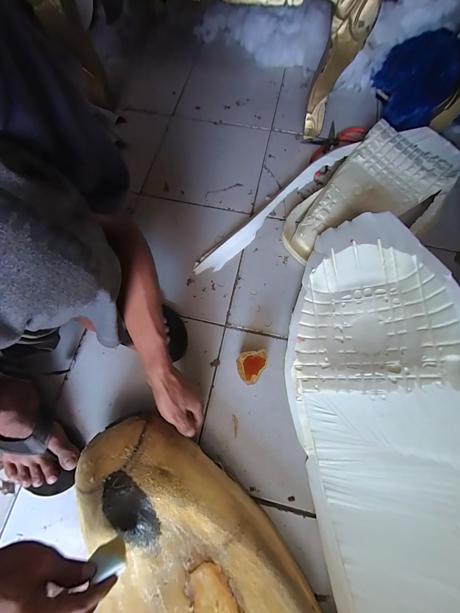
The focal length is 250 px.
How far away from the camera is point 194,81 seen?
84.9 centimetres

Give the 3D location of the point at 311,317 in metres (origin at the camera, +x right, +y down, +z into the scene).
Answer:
(0.168, 0.024, 0.525)

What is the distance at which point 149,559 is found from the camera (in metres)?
0.36

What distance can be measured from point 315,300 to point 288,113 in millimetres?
591

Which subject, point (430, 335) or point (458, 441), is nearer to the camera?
point (458, 441)

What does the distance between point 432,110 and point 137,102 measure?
86.5cm

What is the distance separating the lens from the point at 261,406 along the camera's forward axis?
1.658 ft

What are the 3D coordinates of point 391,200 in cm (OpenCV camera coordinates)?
(41.0, -27.0, 64.3)

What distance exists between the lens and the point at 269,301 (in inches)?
22.59

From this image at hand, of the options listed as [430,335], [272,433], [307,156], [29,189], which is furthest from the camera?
[307,156]

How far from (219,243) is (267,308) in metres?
0.19

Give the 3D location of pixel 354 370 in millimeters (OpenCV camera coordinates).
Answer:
(222, 115, 453)

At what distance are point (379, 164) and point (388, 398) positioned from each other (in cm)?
59.7

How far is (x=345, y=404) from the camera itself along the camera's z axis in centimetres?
44.1

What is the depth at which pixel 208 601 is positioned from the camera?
1.154 feet

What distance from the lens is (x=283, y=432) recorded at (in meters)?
0.49

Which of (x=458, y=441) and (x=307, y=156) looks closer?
(x=458, y=441)

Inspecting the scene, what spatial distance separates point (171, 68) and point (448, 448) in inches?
49.89

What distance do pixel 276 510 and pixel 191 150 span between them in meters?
0.91

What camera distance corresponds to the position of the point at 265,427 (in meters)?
0.49

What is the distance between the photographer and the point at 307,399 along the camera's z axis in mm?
476

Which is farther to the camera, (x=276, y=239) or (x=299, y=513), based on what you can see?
(x=276, y=239)

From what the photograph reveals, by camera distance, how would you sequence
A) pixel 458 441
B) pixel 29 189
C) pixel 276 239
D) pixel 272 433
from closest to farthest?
pixel 29 189, pixel 458 441, pixel 272 433, pixel 276 239
